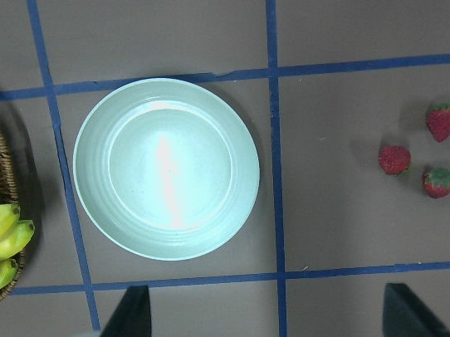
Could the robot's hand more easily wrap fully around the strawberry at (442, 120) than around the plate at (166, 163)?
yes
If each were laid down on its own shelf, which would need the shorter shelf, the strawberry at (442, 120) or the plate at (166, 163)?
the strawberry
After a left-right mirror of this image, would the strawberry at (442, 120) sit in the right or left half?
left
